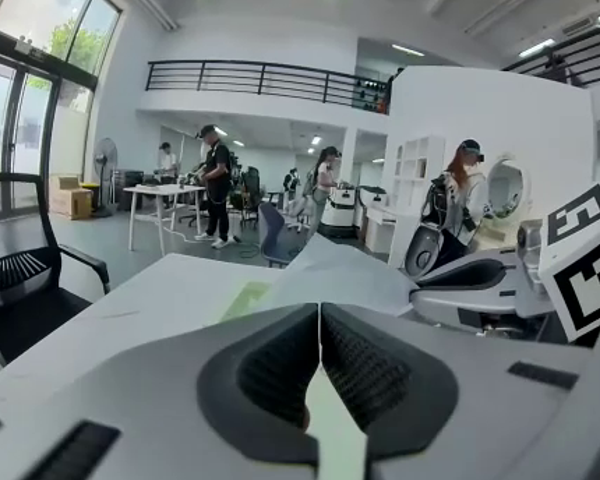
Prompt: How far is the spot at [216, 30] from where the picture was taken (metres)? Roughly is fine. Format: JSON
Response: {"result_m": 3.9}

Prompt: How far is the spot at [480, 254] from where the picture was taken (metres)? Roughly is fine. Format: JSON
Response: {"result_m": 0.2}

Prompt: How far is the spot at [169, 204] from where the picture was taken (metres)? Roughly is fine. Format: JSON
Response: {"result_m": 4.6}

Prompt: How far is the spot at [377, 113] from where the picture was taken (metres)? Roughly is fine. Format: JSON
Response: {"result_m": 4.5}

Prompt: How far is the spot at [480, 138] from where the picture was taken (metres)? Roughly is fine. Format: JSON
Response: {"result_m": 1.9}

